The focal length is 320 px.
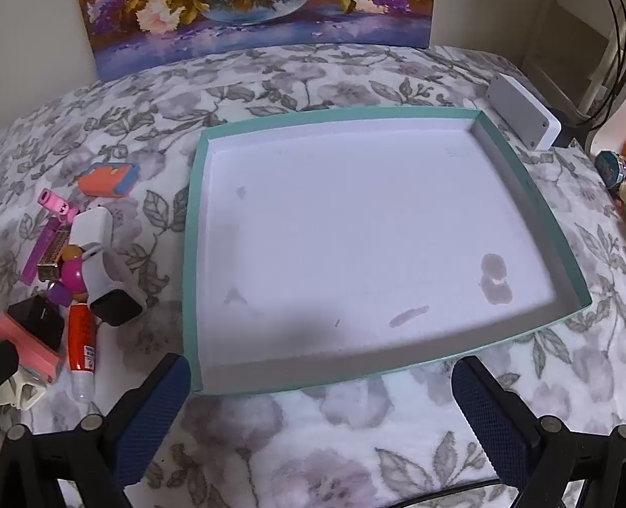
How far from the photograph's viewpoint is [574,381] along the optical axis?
0.168m

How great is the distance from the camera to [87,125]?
0.356 meters

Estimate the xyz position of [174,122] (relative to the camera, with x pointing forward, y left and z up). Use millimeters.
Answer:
(326, 166, 157)

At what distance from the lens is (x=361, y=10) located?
0.373 meters

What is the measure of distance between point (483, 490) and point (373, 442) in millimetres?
88

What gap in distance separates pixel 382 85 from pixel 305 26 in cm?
18.2

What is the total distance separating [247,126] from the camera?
271mm

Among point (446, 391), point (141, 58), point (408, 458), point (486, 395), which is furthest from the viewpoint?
point (141, 58)

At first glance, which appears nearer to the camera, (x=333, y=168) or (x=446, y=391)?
(x=446, y=391)

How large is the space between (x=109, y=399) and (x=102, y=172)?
0.726 feet

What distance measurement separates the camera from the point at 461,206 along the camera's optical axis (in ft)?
0.818

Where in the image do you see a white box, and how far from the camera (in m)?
(525, 112), 0.284 m

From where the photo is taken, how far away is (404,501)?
0.143m

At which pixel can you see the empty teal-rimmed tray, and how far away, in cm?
(198, 231), 23.0 cm

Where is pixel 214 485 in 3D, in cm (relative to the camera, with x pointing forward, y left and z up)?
(15.1, 6.3, -14.5)

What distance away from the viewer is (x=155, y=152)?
30.1cm

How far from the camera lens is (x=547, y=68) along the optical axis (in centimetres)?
42.1

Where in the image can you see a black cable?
[436, 494]

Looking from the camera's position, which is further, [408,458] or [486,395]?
[408,458]

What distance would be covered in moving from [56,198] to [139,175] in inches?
3.71
